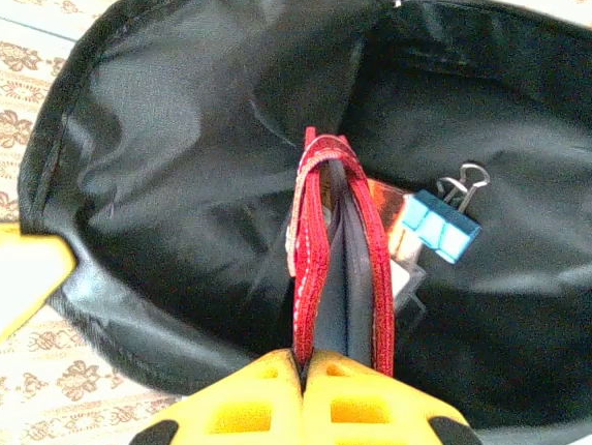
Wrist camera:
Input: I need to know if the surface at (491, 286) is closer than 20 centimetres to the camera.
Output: no
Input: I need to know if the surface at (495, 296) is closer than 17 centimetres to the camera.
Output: no
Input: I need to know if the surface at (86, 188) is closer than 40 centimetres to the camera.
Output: yes
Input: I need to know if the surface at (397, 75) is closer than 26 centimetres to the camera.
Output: no
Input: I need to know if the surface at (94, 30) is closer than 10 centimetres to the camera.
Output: no
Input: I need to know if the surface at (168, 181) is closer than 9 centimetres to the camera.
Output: no
